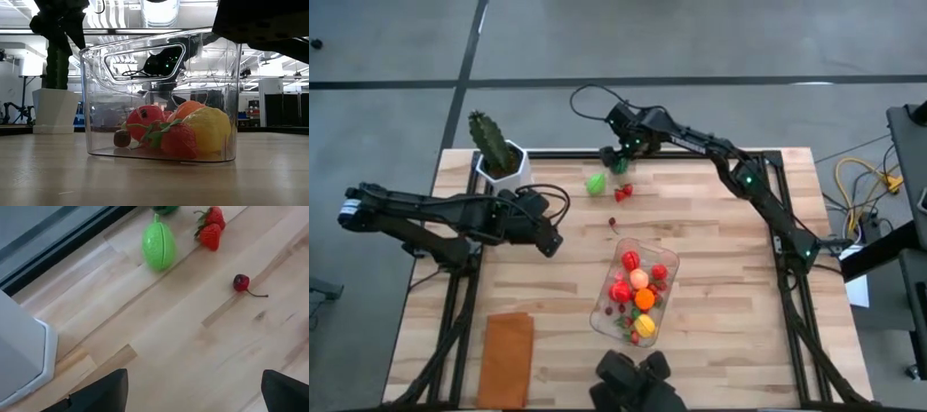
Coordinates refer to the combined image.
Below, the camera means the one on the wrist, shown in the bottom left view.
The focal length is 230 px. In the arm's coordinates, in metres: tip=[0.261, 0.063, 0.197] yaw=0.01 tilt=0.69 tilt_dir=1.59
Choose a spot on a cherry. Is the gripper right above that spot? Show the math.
Cherry: pixel (241, 281)
Going straight down, the gripper lands at: (185, 405)
Offset right in the image ≈ 0.081 m
Offset up in the image ≈ 0.161 m
Image right, in the arm's axes = (cos(yaw), sin(yaw)) = (cos(0.01), sin(0.01)) = (1.000, 0.010)
Image up, in the arm's axes = (-sin(yaw), cos(yaw)) = (-0.010, 1.000)
Move = offset right * image right + offset up * image up = 0.081 * (1.000, 0.010) + 0.161 * (-0.010, 1.000) = (0.079, 0.162) m
Goal = tip + move = (0.261, 0.063) + (0.079, 0.162) = (0.340, 0.225) m
Length of the move = sqrt(0.079^2 + 0.162^2) = 0.180 m
Lined up (within 0.02 m)? 0.180 >= 0.02, so no
